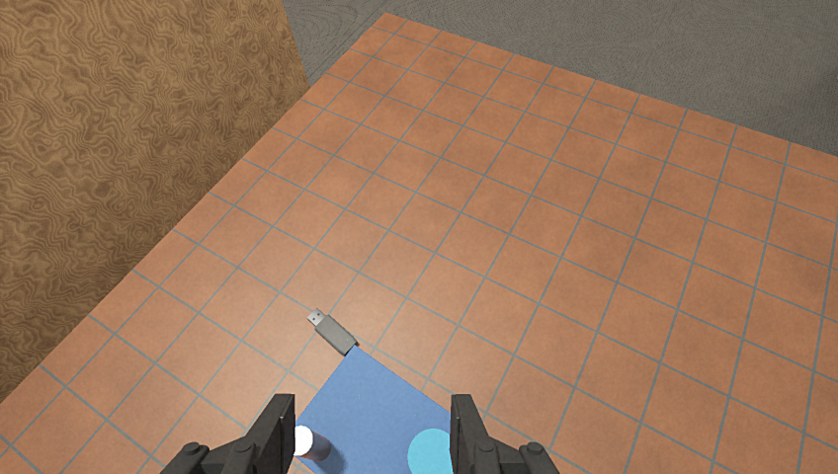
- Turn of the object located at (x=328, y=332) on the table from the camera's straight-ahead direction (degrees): 44°
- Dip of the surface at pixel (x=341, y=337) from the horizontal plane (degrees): 1°
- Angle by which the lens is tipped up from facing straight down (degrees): 30°
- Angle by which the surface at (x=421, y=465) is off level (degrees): 0°
